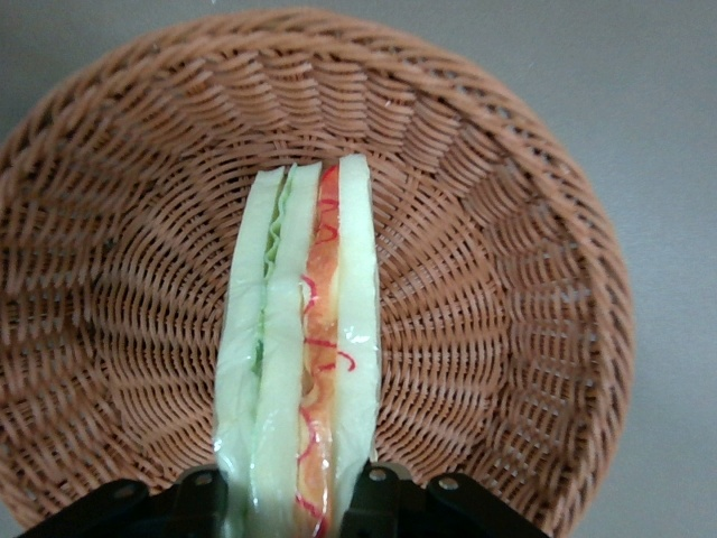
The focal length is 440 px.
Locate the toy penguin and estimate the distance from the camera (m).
No toy penguin in view, so I can't say.

Give a pixel on a sandwich, and its distance along the optical axis in m.
(304, 348), 0.126 meters

What's the camera's distance to the basket near (503, 280)? Reply in plain English.
I'd say 0.215 meters.

